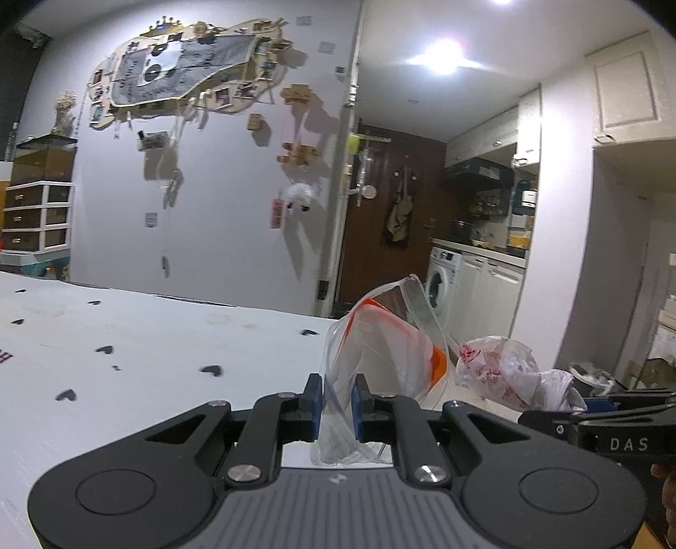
Range to pixel column 336, row 93? Use centimeters. Answer: Roughly 93 centimetres from the viewpoint.
How far does pixel column 183, row 347 lie from the point of view of this shot? Use centimeters. Answer: Roughly 39 centimetres.
am i right that pixel column 387, row 237 is further from camera than pixel column 513, row 175
(Y/N) Answer: Y.
Along the viewing direction, how far away is pixel column 432, row 176? Use centimeters. Answer: Estimated at 300 centimetres.
what is distance between pixel column 513, row 175 and pixel column 416, row 465
Use centimeters. Answer: Close to 296 centimetres.
which one is more distant pixel column 501, row 232 or pixel column 416, row 465 Answer: The more distant is pixel column 501, row 232.
